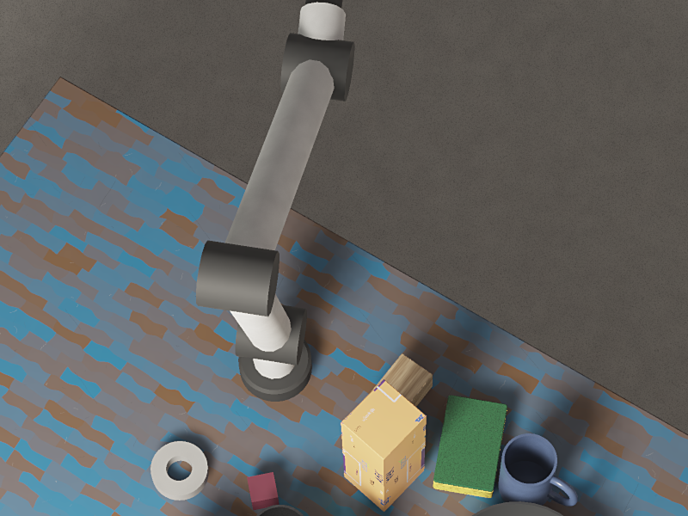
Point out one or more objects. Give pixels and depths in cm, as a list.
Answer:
- box (383, 445): 271.9 cm
- sponge (469, 446): 289.6 cm

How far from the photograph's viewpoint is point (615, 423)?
2938 mm

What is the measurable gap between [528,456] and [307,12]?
1.988 feet

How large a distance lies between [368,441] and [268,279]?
0.36 metres

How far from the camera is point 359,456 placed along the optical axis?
278.2 cm

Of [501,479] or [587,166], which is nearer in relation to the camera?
[501,479]

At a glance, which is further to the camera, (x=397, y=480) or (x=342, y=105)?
(x=342, y=105)

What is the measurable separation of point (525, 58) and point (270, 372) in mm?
1425

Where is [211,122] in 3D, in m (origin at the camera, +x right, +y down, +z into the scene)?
(-0.231, -0.236, 4.151)

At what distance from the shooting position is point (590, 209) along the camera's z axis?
160.32 inches

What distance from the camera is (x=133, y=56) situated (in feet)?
13.79

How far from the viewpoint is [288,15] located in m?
4.23

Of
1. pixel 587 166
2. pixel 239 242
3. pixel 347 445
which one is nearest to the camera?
pixel 239 242

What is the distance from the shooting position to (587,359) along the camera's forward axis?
3965 mm

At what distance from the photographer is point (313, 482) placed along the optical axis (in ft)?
9.56

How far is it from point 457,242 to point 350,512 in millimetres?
1216

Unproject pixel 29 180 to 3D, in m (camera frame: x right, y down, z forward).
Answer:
(-0.406, -0.101, 3.083)

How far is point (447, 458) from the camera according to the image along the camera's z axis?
2.89 m
